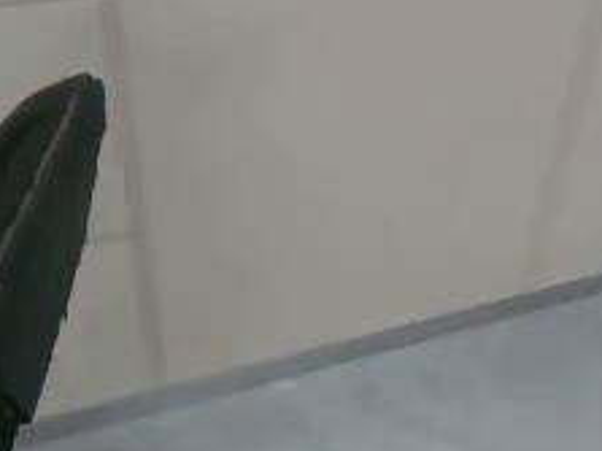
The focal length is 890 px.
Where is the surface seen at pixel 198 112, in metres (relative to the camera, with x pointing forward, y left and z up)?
(0.711, 0.079, 0.091)

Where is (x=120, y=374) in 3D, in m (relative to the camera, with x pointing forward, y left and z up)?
(0.913, 0.174, -0.144)

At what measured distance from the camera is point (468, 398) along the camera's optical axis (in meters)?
1.029

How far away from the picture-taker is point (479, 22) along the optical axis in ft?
2.433

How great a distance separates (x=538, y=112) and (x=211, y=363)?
42.0 centimetres

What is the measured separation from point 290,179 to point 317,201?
4.3 centimetres

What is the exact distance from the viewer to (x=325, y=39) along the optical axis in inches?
27.58

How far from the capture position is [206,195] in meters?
0.776

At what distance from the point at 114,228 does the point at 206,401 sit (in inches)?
12.73

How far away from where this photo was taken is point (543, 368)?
3.462 ft

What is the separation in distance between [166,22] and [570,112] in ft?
1.409

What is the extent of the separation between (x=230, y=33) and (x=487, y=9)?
0.226 metres

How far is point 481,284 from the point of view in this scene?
1.021 m

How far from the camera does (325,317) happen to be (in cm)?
95.9

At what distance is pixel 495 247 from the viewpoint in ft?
3.210

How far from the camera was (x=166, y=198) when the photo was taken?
763 mm

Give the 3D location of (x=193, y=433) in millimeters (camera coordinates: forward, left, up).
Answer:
(994, 111, -220)

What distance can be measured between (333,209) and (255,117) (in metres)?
0.150
